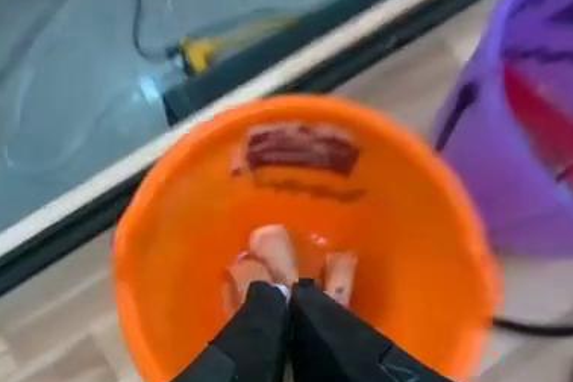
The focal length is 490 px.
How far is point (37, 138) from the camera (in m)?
1.296
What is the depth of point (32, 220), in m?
0.363
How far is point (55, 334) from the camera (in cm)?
34.8
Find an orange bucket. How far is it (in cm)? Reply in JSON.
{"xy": [209, 244], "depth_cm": 30.7}
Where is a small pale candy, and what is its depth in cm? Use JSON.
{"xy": [269, 252], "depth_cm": 32.1}
